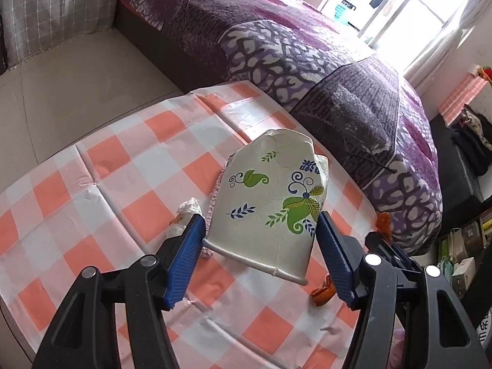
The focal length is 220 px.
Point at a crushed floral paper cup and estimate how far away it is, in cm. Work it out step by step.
Location: (272, 195)
Edges: (220, 185), (319, 214)
Size in pixels = √((319 - 220)² + (214 - 185)²) = 103 px
Real size ≈ 5.5 cm
Depth = focal length · real size / size in pixels = 220 · 5.5 / 103 = 11.7 cm
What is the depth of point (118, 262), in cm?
20.5
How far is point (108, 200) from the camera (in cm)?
23.7
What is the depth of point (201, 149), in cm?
34.5
